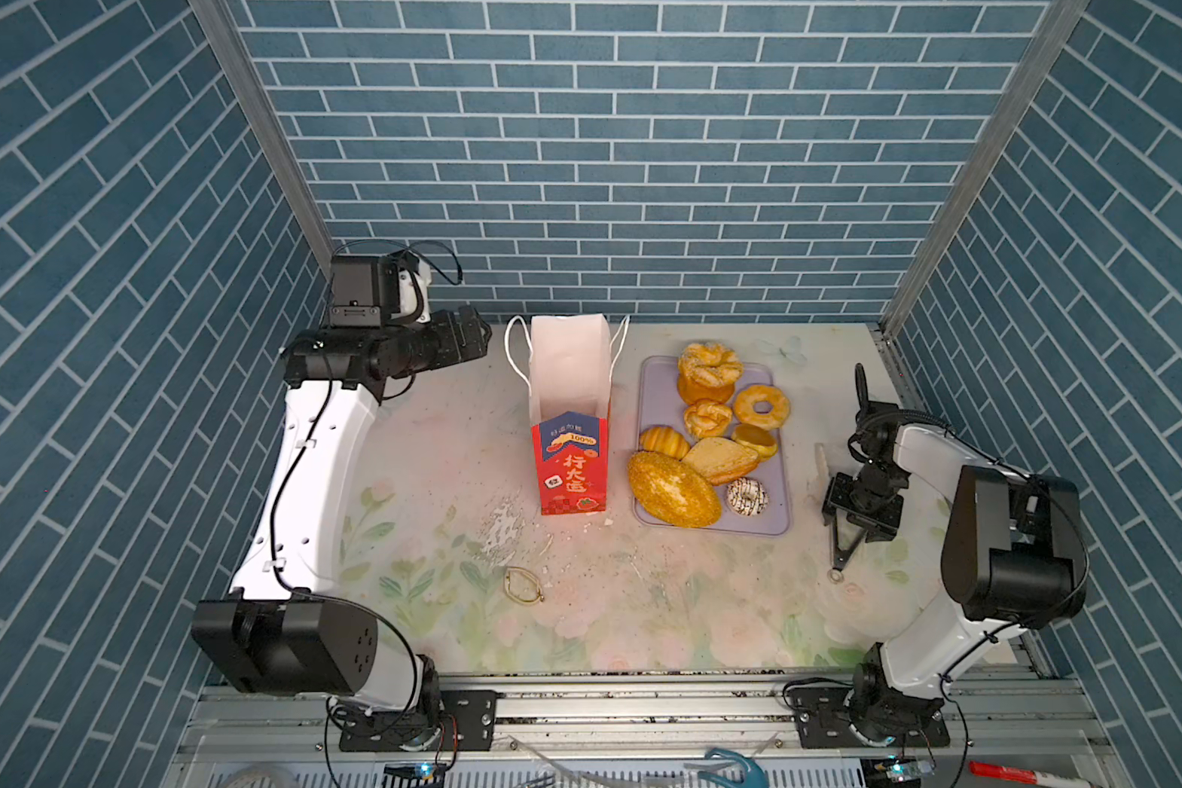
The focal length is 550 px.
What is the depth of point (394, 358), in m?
0.558
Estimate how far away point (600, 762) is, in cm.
72.4
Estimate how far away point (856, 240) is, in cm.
111.5
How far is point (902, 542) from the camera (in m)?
0.922
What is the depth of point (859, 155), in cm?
97.9
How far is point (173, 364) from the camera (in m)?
0.732
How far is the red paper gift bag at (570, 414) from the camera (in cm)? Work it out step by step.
Real size ≈ 34.8 cm
Edges: (570, 310), (570, 517)
Size in pixels = 517 - 310 = 207 px
Distance from the camera = focal length · real size / size in pixels = 550 · 34.8 / 207 = 92.5 cm
